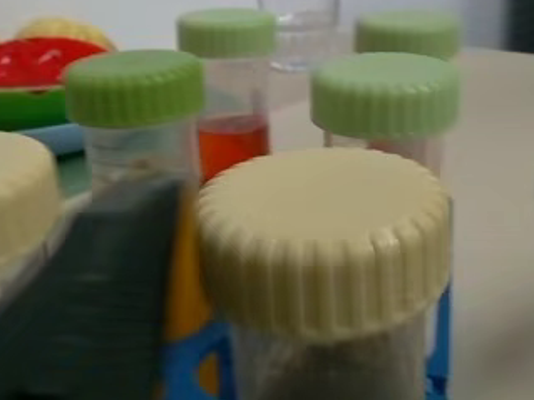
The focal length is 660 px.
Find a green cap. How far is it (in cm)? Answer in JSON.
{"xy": [375, 97], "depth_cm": 14.4}
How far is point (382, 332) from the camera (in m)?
0.086
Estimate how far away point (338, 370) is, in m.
0.090
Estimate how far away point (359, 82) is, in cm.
14.7
